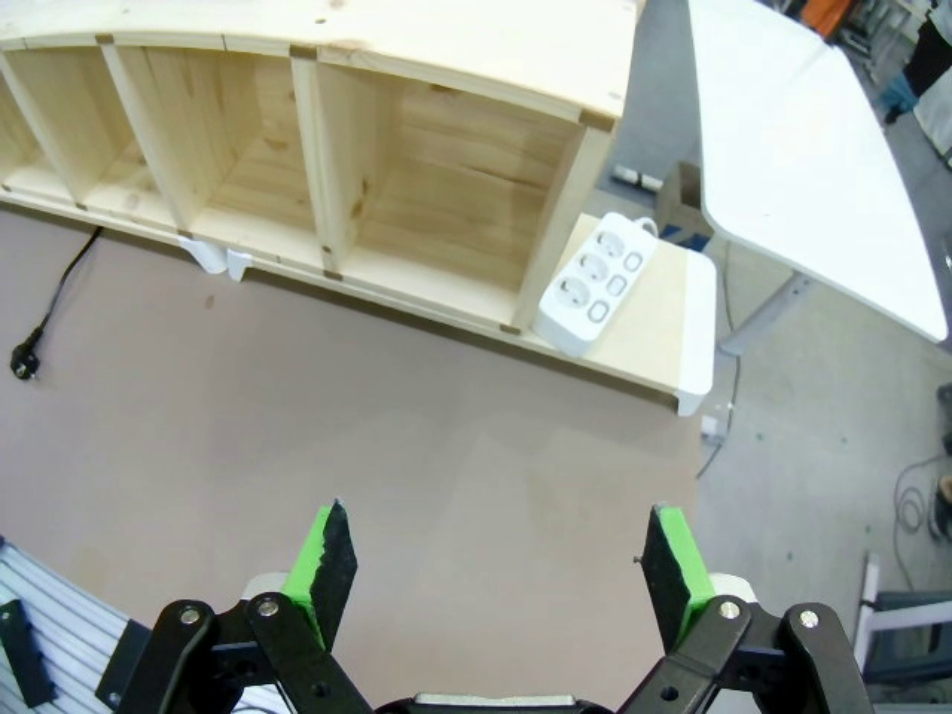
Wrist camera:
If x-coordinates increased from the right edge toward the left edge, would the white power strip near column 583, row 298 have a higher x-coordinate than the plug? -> no
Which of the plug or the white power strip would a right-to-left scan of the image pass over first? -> the white power strip
